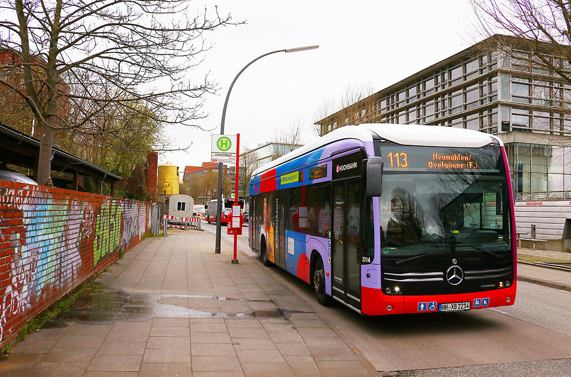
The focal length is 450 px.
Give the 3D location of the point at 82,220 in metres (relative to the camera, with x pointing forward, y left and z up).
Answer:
(8.35, 3.73, -0.59)

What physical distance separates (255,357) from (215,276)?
657 centimetres

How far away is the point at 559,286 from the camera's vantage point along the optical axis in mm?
11000

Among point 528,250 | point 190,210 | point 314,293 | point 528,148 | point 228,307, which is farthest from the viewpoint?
point 190,210

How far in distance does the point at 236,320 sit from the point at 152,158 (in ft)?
106

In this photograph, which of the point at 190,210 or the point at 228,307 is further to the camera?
the point at 190,210

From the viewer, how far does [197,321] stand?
21.7 ft

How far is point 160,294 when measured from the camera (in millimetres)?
8656

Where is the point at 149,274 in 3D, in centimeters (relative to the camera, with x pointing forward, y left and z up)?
(1110, 331, -211)

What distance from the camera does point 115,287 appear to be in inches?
354

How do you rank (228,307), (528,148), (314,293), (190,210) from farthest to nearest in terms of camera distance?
(190,210)
(528,148)
(314,293)
(228,307)

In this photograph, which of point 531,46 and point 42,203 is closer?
point 42,203

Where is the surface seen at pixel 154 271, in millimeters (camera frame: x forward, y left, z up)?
(11766, 3386, -2146)

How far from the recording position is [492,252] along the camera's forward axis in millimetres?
6527

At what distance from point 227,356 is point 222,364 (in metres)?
0.26

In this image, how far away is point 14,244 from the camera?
4.90 metres

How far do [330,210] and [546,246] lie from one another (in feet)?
72.9

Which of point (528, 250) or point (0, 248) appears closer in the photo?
point (0, 248)

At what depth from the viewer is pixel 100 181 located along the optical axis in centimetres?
1864

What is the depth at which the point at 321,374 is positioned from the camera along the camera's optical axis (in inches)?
183

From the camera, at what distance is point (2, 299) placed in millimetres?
4527

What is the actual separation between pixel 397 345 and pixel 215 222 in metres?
63.2

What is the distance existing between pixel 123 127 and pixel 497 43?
11.5m
